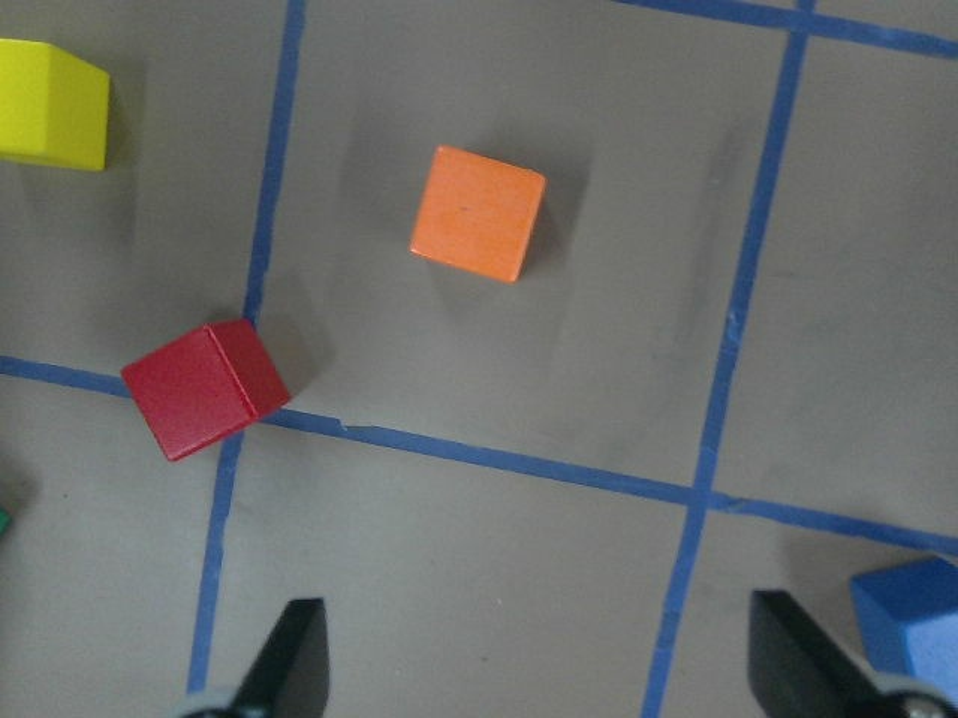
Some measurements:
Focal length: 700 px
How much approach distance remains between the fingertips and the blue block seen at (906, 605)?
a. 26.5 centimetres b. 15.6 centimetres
b
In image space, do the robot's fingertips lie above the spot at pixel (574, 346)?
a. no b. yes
a
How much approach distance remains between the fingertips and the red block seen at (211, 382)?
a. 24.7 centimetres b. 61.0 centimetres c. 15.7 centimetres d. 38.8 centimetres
c
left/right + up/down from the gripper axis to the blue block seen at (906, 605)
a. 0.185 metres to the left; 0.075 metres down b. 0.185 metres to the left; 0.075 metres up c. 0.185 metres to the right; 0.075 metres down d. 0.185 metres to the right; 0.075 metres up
c
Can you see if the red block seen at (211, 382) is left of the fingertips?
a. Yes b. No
a
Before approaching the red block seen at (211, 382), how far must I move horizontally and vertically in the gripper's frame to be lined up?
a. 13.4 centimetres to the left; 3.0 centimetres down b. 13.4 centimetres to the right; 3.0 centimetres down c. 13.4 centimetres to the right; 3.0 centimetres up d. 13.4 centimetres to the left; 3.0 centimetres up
d
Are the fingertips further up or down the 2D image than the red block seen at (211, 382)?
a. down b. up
a
